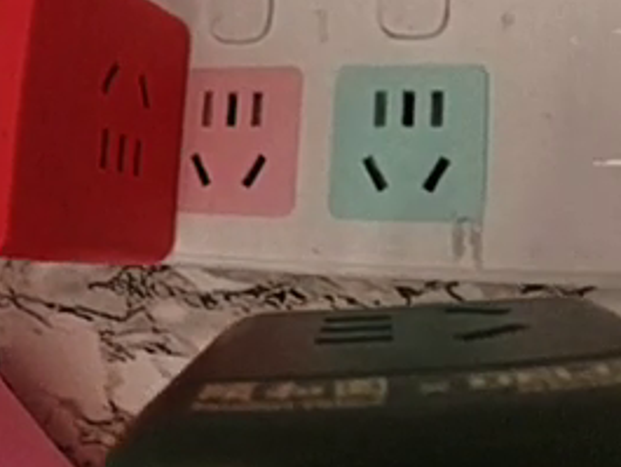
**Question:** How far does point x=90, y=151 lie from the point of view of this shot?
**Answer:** 15.5 centimeters

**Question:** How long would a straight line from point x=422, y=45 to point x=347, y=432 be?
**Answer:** 12.9 centimeters

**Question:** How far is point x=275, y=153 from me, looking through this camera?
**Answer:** 18.1 centimeters

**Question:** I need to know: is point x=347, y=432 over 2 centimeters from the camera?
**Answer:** yes

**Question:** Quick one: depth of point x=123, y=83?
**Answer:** 16.4 centimeters

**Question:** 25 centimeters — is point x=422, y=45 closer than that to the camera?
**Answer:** yes

